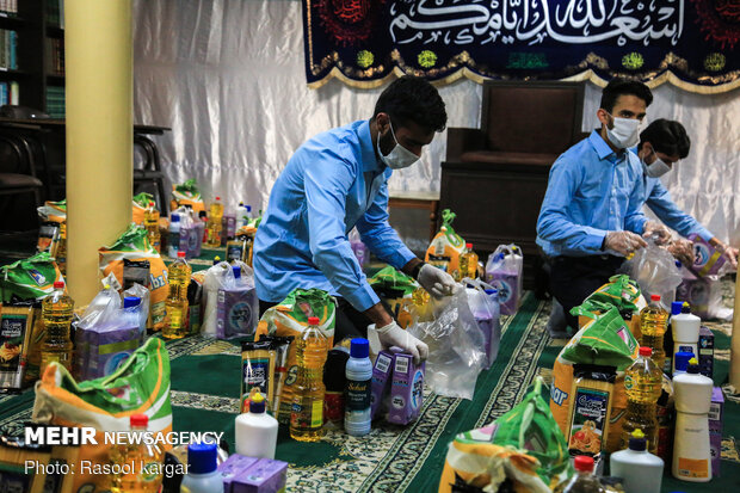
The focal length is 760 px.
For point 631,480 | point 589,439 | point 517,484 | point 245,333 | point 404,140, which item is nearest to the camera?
point 517,484

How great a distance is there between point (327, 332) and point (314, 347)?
0.34ft

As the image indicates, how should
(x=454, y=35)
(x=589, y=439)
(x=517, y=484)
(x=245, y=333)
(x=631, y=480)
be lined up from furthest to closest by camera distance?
(x=454, y=35) → (x=245, y=333) → (x=589, y=439) → (x=631, y=480) → (x=517, y=484)

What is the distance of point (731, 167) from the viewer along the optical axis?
598 centimetres

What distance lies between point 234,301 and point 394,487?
5.62 feet

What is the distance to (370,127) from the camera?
2.65 meters

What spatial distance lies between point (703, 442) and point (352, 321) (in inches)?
48.4

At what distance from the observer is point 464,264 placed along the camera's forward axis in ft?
14.5

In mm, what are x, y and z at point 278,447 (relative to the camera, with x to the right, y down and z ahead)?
(-273, 600, 2283)

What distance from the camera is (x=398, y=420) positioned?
2.48 metres

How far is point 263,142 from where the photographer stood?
7.20m

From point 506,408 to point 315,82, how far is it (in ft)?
15.5

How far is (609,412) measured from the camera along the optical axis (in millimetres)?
2092

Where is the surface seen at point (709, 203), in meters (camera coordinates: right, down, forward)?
(2.69, -0.34, 6.04)

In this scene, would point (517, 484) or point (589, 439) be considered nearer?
point (517, 484)

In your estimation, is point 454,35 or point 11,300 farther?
point 454,35

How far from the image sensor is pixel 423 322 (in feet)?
10.3

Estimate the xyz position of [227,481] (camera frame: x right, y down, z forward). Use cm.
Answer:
(-29, 47, 153)

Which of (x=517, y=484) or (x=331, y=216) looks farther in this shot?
(x=331, y=216)

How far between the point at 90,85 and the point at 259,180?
3.79 metres

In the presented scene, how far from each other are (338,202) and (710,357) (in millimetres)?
1367

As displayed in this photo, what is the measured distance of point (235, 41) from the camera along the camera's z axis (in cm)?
719

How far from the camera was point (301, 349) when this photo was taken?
2387 millimetres
